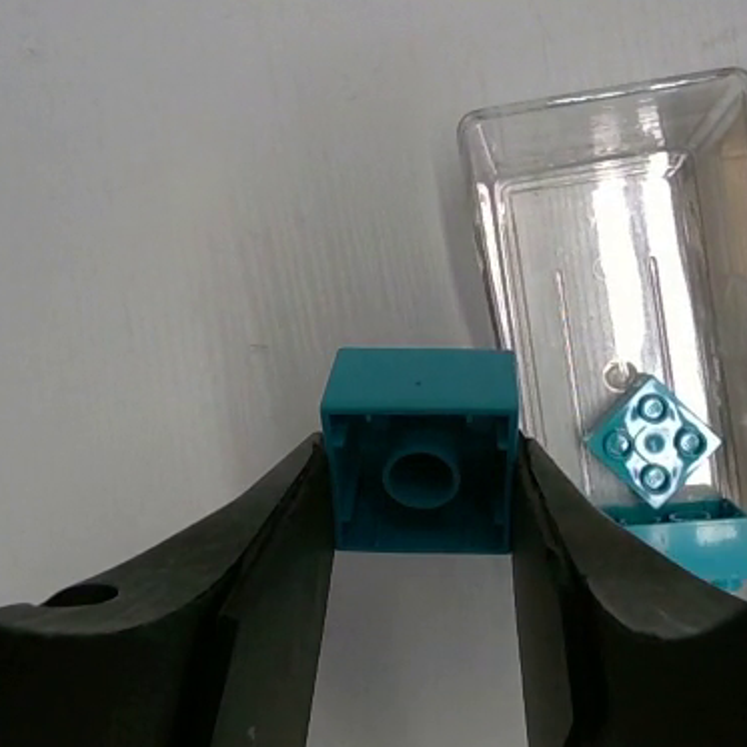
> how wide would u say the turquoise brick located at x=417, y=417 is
1.2 in
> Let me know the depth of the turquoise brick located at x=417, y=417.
5.2 in
